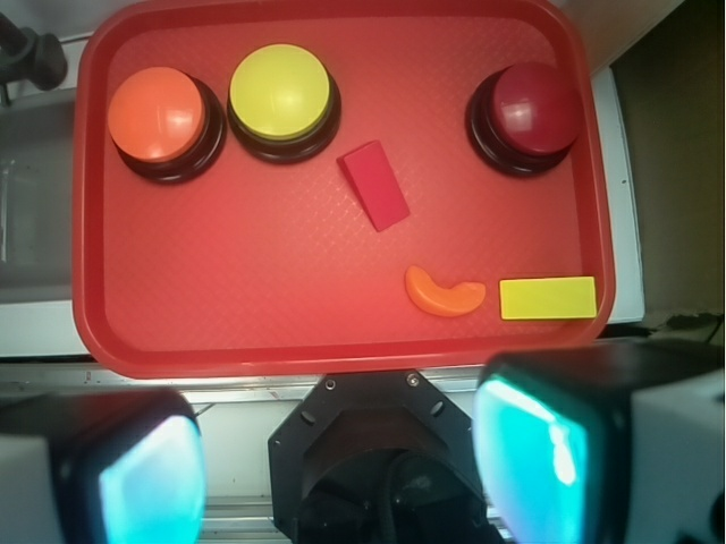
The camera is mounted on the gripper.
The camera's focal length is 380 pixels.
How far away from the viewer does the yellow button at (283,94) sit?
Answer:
About 26.0 cm
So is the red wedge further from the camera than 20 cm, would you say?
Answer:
Yes
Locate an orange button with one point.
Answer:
(166,115)
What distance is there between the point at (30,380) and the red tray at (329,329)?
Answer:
About 26.1 cm
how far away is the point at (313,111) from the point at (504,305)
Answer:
About 20.1 cm
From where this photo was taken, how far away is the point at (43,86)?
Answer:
About 29.4 cm
